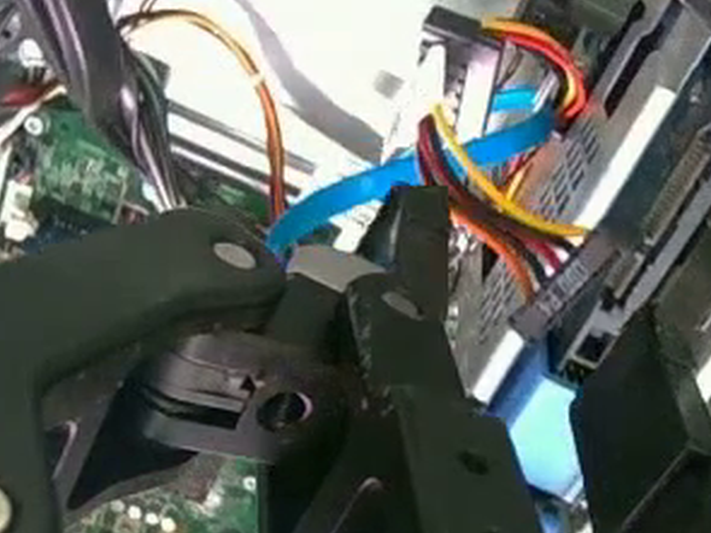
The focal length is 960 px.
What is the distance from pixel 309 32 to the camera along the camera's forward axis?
32.6 cm

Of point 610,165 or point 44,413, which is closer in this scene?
point 44,413

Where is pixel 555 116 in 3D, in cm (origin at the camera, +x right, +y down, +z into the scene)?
(4.9, -3.7, 23.5)

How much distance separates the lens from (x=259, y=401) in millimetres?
111

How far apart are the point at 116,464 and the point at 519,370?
0.377 ft

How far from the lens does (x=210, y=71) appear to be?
1.082 ft

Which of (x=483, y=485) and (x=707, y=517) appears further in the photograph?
(x=707, y=517)

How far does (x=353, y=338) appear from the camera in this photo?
0.360 feet

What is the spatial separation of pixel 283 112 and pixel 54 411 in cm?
26.4

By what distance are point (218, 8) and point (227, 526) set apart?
0.699 feet

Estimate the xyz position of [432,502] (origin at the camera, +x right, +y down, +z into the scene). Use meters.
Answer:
(0.006, 0.020, 0.079)

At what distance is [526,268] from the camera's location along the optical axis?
0.517 ft

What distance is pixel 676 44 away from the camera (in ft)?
0.603

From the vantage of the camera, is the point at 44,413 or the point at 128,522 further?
the point at 128,522

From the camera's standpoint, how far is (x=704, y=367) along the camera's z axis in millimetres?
190

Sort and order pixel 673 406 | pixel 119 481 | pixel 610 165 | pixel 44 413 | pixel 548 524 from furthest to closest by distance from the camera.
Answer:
pixel 548 524
pixel 610 165
pixel 673 406
pixel 119 481
pixel 44 413

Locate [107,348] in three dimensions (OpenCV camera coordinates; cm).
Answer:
(-2.2, 0.7, 8.8)

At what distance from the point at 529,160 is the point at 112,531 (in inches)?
10.54

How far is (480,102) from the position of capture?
188 mm

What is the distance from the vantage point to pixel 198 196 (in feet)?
0.914

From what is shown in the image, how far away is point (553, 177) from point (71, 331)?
0.507ft

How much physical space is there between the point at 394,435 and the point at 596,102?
15.4 centimetres

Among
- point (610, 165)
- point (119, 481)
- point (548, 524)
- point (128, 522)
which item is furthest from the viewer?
point (128, 522)
